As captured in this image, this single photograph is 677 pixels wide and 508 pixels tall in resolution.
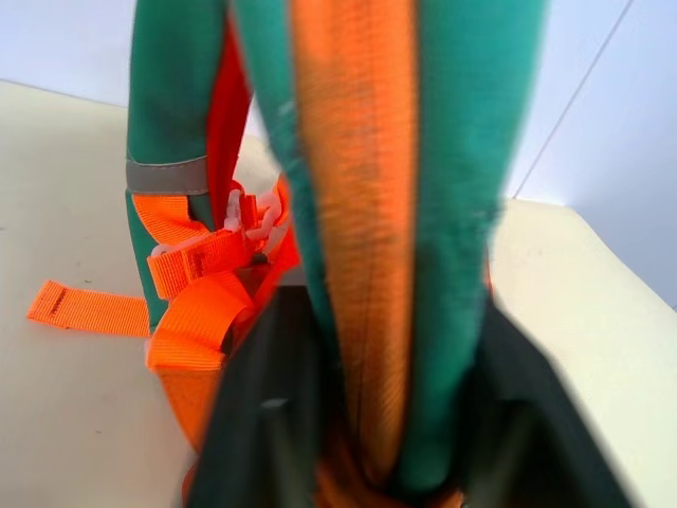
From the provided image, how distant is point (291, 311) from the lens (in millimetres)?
66

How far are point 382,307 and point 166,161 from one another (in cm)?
11.6

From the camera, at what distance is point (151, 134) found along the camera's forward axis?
0.461ft

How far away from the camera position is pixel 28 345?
0.678 ft

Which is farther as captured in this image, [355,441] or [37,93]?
[37,93]

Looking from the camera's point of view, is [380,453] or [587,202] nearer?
[380,453]

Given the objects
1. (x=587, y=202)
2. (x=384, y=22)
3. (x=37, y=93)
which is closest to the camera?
(x=384, y=22)

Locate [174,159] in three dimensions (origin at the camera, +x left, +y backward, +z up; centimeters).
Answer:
(5.6, -14.5, 3.3)

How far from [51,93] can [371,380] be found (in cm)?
49.2

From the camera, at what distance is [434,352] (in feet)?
0.195

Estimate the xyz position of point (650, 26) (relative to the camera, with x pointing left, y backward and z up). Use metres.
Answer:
(-0.332, -0.446, 0.241)

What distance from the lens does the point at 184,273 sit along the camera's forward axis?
14.1 cm

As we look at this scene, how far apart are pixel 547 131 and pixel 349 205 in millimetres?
530

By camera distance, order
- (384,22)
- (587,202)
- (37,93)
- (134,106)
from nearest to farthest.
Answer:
(384,22) → (134,106) → (37,93) → (587,202)

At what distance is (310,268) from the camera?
0.205 ft

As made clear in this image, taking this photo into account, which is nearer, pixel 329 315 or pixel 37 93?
pixel 329 315

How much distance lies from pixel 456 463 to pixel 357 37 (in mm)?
64

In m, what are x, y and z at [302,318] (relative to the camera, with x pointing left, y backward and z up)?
(0.005, -0.065, -0.010)

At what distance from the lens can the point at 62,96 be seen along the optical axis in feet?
1.370

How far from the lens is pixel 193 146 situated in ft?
0.473

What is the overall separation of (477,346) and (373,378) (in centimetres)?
1.6

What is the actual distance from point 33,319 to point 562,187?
57.4 cm

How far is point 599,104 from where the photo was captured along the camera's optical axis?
0.489 metres
